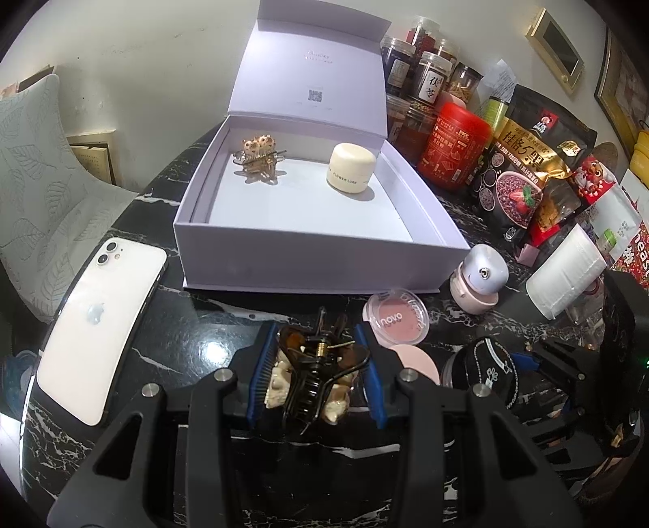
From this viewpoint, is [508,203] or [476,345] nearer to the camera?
[476,345]

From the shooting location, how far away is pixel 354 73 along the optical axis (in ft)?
1.00

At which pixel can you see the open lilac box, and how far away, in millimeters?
[284,260], 159 millimeters

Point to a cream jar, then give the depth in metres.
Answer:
(349,169), 0.270 metres

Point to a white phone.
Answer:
(96, 316)

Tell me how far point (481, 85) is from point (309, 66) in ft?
1.35

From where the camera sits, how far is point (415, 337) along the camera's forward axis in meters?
0.17

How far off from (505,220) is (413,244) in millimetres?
298

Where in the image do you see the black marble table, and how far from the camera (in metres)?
(181, 324), 0.147 metres

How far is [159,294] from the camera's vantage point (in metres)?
0.15

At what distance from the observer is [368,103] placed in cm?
31.2

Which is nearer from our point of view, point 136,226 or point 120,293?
point 120,293

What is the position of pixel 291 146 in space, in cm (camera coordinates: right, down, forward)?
(-3.5, -15.6, 31.6)

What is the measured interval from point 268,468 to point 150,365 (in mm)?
95

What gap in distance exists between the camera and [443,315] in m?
0.21

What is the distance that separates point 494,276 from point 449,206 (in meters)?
0.22

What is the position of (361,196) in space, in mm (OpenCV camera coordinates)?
(55, -80, 299)

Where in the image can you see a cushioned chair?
[37,163]

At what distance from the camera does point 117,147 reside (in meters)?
0.55

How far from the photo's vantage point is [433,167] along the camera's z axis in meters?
0.39

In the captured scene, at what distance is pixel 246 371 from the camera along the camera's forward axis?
0.08 m

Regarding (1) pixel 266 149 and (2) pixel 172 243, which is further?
(1) pixel 266 149

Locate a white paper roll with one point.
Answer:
(567, 271)
